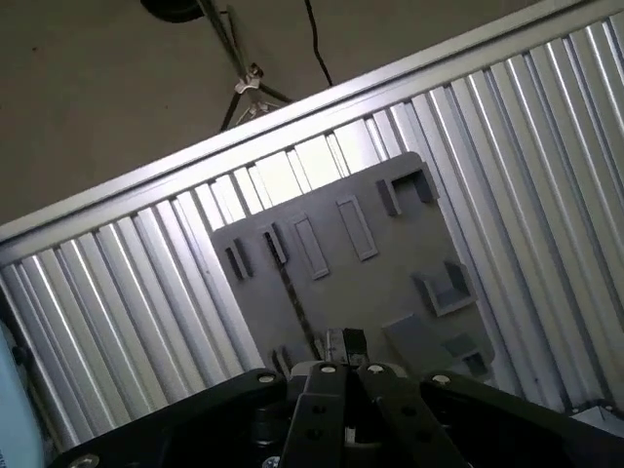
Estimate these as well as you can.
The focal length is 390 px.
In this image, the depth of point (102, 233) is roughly 35.9 cm.
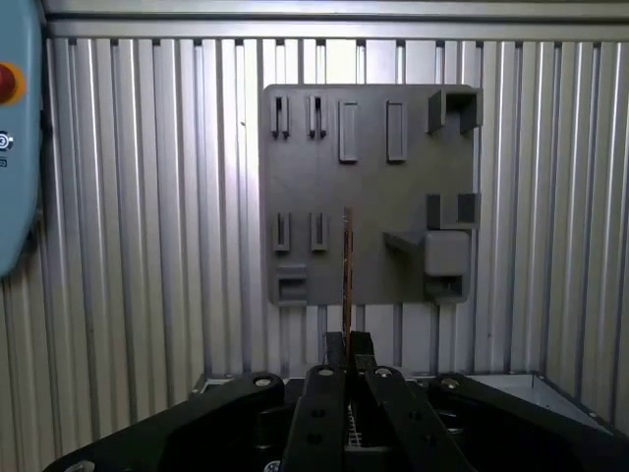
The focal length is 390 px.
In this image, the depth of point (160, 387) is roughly 39.7 cm.
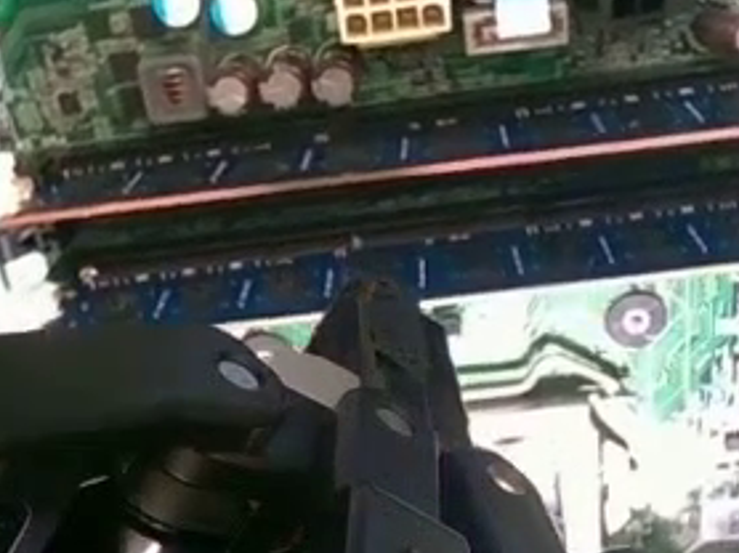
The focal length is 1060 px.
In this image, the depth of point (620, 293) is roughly 20.8 cm.
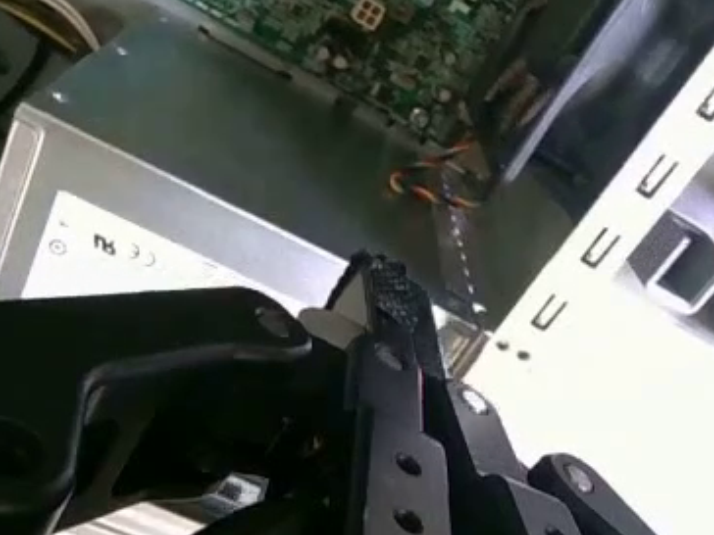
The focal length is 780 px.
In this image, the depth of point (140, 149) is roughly 21.3 cm.
